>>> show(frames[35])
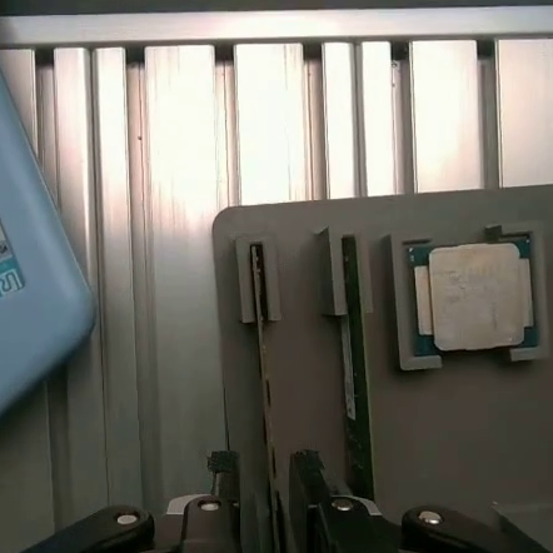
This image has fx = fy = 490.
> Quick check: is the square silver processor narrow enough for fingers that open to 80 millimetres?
Yes.
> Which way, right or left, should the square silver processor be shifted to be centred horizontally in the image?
left
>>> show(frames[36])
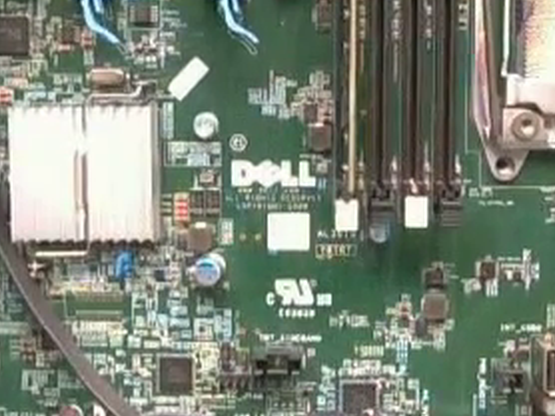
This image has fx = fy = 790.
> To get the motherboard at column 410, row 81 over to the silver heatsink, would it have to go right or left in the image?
left
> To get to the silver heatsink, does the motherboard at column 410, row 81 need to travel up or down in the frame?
down
